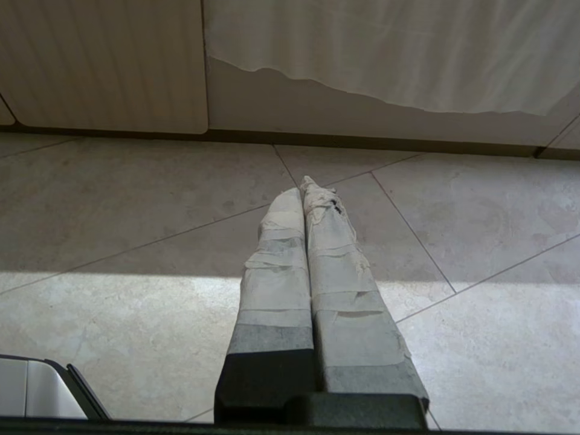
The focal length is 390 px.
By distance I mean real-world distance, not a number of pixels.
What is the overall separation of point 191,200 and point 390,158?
0.508 metres

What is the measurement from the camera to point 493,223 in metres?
0.936

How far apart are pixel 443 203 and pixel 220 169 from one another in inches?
21.17

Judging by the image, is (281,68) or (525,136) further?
(525,136)

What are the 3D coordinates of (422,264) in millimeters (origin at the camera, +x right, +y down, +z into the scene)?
(281, 102, 846)

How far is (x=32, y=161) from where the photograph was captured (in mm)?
854

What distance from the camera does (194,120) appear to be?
86.0 centimetres

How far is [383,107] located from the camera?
873 millimetres

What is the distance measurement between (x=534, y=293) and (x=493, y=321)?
0.133 metres

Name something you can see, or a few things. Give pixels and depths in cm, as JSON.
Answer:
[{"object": "hanging cloth", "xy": [427, 55], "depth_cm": 75.0}]

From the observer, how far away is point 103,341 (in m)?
0.671

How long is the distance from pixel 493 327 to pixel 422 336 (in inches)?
6.16

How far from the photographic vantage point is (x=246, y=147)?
37.72 inches

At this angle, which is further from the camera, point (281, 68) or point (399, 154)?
point (399, 154)

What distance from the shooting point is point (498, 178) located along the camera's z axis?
1016mm

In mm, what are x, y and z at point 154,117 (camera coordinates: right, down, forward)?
(-305, -224, 854)

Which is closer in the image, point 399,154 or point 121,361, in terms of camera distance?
point 121,361

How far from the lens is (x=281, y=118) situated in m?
0.889
